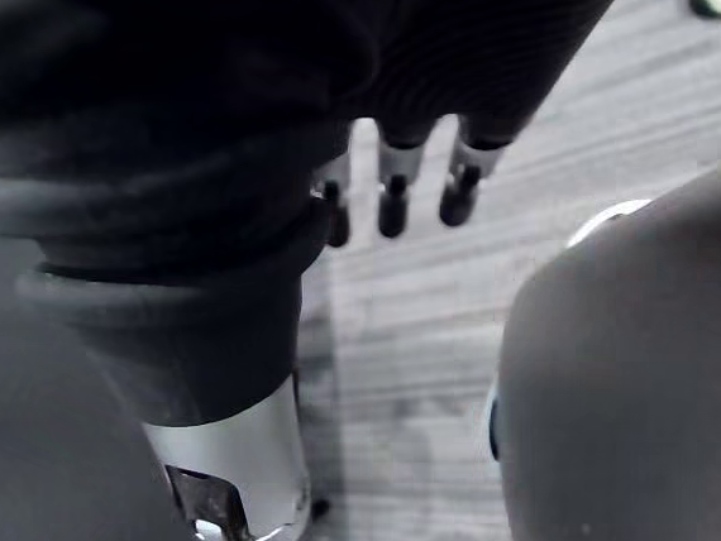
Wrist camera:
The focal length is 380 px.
farther one between pixel column 698, row 427 and pixel column 650, row 128 ... pixel column 650, row 128
pixel column 326, row 389 depth (from camera) ... 64 centimetres
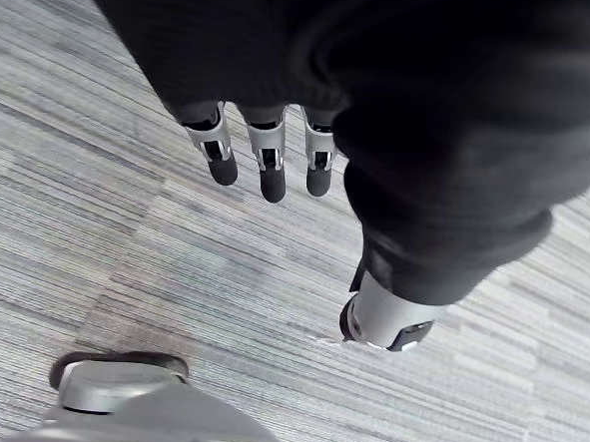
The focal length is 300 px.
farther one between pixel column 3, row 109 and pixel column 430, row 391 ... pixel column 430, row 391
pixel column 581, row 188 depth (from camera) ... 6 centimetres
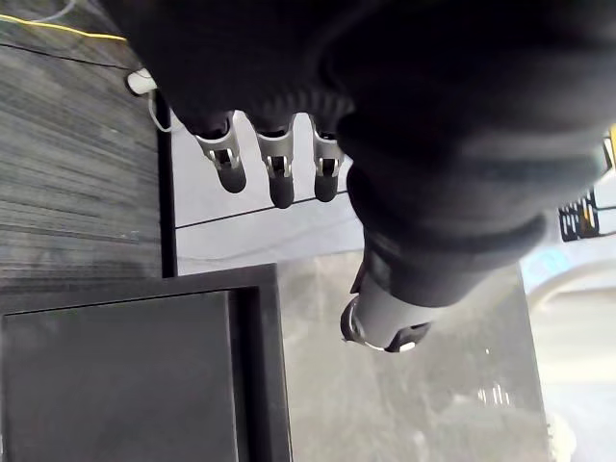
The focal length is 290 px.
farther one between pixel column 275, row 377 and pixel column 166, row 286 ... pixel column 166, row 286
pixel column 92, row 275 depth (from camera) ... 62 centimetres
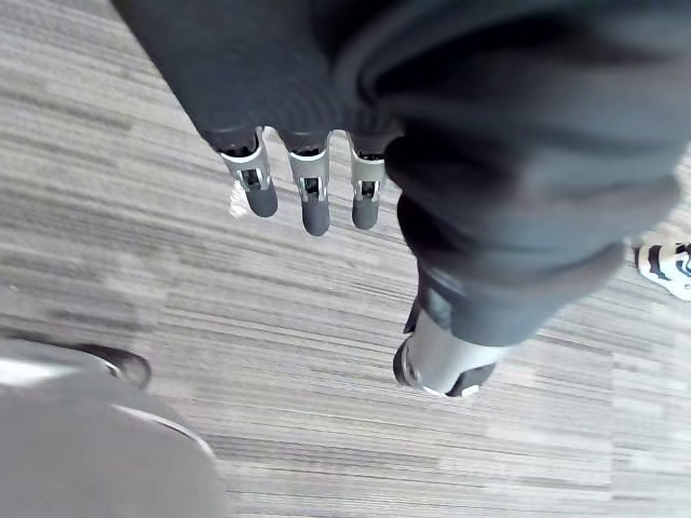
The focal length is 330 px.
farther one between pixel column 282, row 379 and pixel column 209, row 68 ... pixel column 282, row 379
pixel column 327, row 126 depth (from camera) ... 9 centimetres
